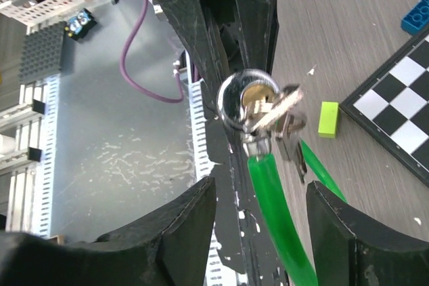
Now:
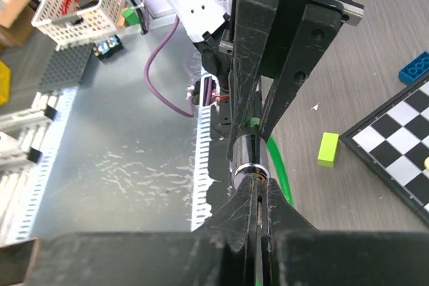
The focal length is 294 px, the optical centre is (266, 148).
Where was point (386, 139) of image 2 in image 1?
[389, 103]
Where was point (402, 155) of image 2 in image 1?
[408, 120]
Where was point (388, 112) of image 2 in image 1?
[391, 71]
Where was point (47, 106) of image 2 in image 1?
[34, 101]
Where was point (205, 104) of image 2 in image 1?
[194, 80]
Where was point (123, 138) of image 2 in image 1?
[117, 127]
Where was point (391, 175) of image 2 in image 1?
[396, 143]
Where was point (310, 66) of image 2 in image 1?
moved
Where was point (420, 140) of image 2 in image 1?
[427, 101]
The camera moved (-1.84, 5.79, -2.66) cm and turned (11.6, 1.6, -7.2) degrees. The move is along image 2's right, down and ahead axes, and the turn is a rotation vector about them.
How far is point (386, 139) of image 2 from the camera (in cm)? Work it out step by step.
Same point in image 1: (389, 103)
Lens distortion: small
Corrected for the turn = (389, 103) rotated by (-11.6, -1.6, 7.2) degrees = (380, 178)
Shift in y = 178 - 139 = 39 px
Pixels from centre = 178 - 148 = 30 px
Depth = (focal length * move down - pixels from centre * move ahead) / shift = (294 * 5.79 - 30 * (-2.66)) / 39 = (1702.26 - (-79.8)) / 39 = 1782.06 / 39 = 45.7 cm
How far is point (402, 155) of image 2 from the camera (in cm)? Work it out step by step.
Same point in image 1: (408, 120)
Lens distortion: small
Corrected for the turn = (408, 120) rotated by (-11.6, -1.6, 7.2) degrees = (398, 197)
Shift in y = 197 - 155 = 42 px
Pixels from centre = 197 - 148 = 49 px
Depth = (focal length * move down - pixels from centre * move ahead) / shift = (294 * 5.79 - 49 * (-2.66)) / 42 = (1702.26 - (-130.34)) / 42 = 1832.6 / 42 = 43.6 cm
